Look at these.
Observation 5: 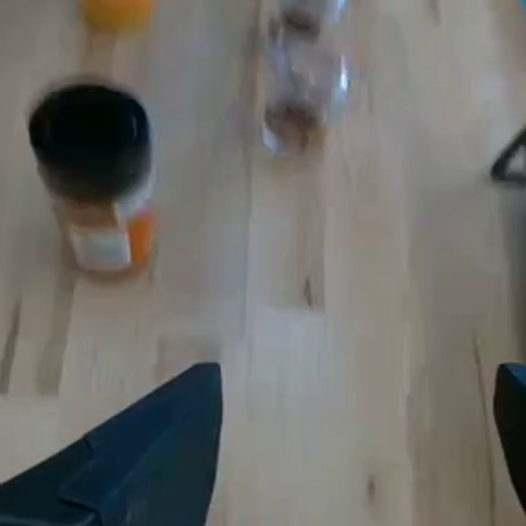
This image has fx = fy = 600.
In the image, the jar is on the left.
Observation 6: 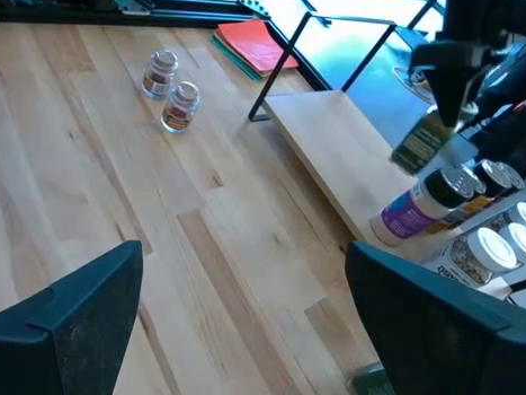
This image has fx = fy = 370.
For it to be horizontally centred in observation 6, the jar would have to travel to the right.
